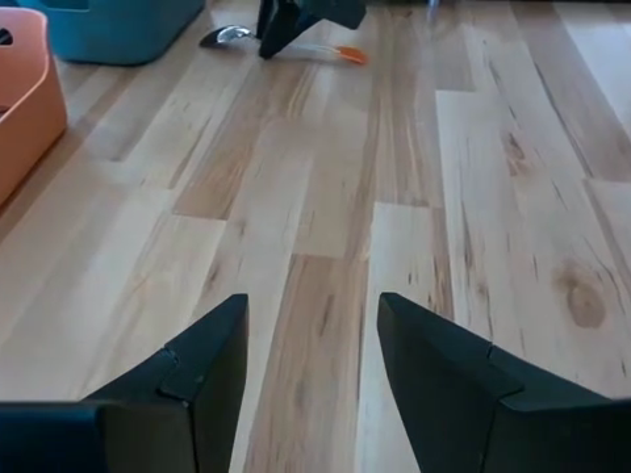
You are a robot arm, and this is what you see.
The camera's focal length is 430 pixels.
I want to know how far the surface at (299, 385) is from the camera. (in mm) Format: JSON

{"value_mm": 194}

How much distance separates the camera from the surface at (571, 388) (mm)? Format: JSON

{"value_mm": 65}

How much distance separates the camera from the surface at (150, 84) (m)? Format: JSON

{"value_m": 0.369}

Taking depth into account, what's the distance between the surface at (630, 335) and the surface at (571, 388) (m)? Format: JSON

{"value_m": 0.193}

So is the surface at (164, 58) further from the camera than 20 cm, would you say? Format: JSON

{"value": true}

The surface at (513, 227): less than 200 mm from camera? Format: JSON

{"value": false}

